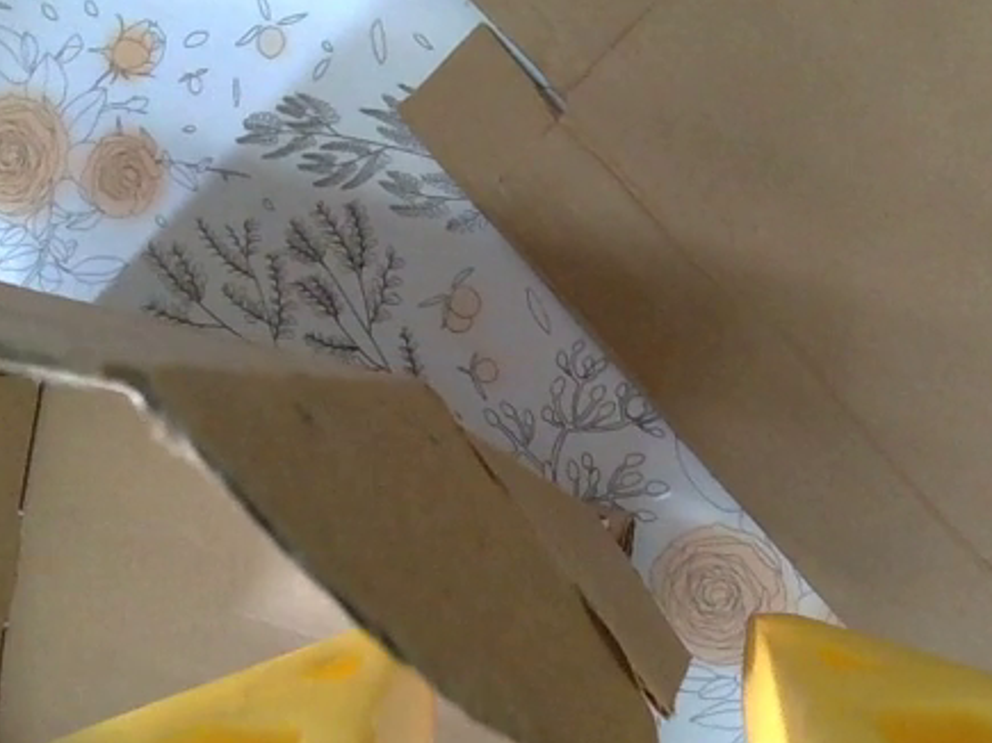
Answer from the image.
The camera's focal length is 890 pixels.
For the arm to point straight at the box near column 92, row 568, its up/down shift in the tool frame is 0.121 m down.
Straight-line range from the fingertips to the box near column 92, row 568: 0.251 m.
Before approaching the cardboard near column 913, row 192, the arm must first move 0.083 m right and 0.007 m up.
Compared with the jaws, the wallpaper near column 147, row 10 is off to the left.
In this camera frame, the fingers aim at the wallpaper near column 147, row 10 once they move up.
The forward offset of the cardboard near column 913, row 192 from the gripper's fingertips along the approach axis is 0.143 m.
